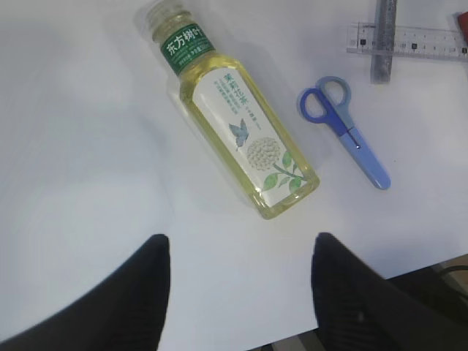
Quick one: in the hand's frame, is the bottle at (220, 94) up or down from the tool line, and how far?
You need 2.2 centimetres up.

Is the bottle at (220, 94) still farther away than 30 centimetres along the line the tool tip is pointing? (Y/N)
N

Which way to the bottle at (220, 94) from the tool tip, left or right?
Confirmed: left.

